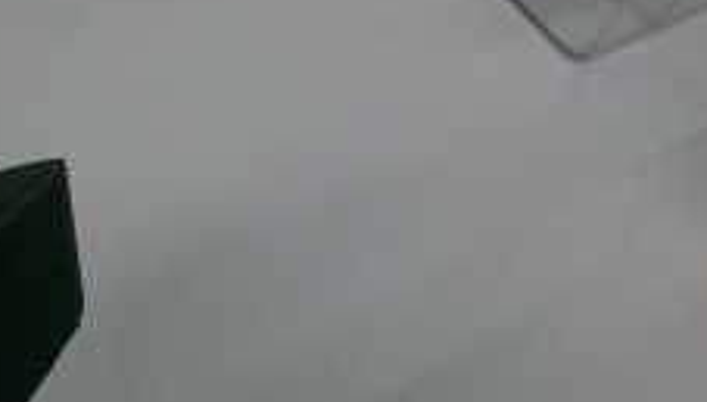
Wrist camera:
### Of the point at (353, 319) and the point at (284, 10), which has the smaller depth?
point at (353, 319)

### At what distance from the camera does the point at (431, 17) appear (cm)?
23.1

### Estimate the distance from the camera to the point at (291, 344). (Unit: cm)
16.2

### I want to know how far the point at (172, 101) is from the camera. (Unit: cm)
19.5

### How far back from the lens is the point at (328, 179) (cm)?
18.9

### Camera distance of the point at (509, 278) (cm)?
18.1

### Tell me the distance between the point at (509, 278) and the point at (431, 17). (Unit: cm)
9.9

